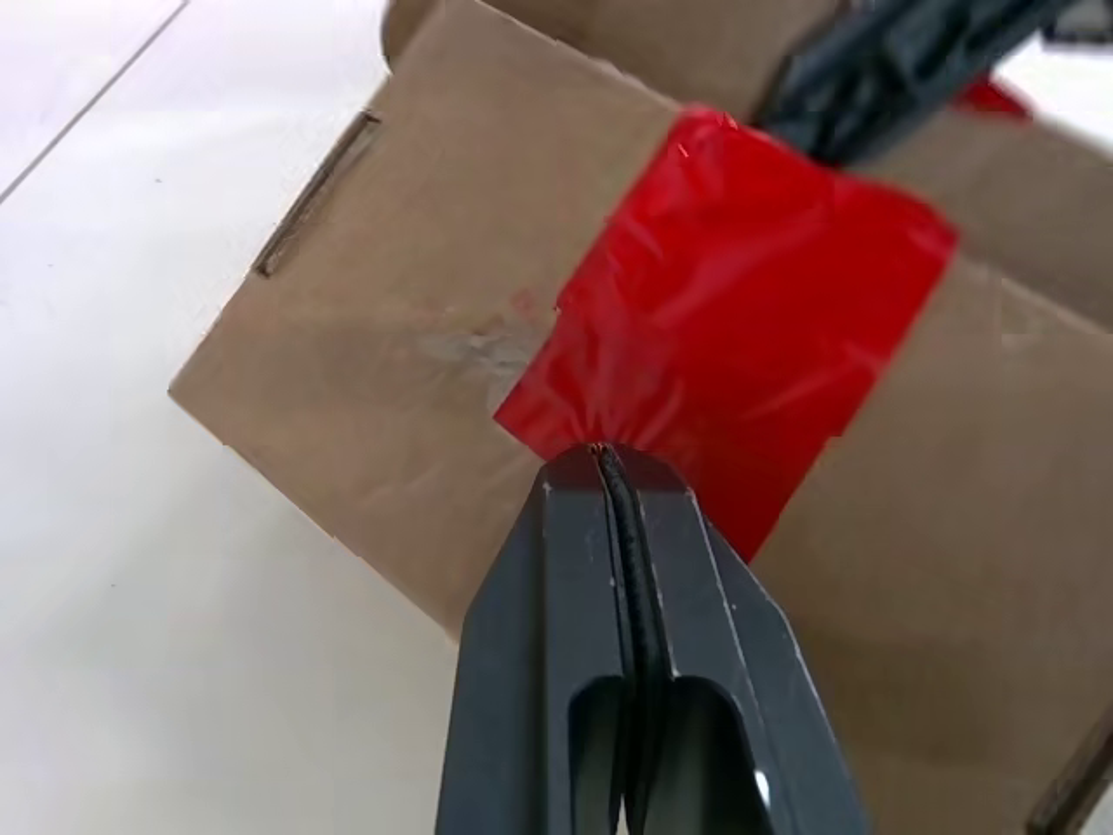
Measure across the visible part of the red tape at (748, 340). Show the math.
Real size ≈ 4.7 cm
Edges: (593, 246), (857, 406)
Size in pixels = sqrt((857 - 593)^2 + (406 - 246)^2) = 309 px
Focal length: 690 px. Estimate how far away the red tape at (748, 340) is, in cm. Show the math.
Depth = focal length * real size / size in pixels = 690 * 4.7 / 309 = 10.5 cm
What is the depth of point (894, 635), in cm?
9.1
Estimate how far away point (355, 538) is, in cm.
10.5
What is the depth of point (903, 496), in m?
0.09
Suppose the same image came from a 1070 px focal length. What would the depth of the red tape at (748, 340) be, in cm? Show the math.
Depth = focal length * real size / size in pixels = 1070 * 4.7 / 309 = 16.3 cm
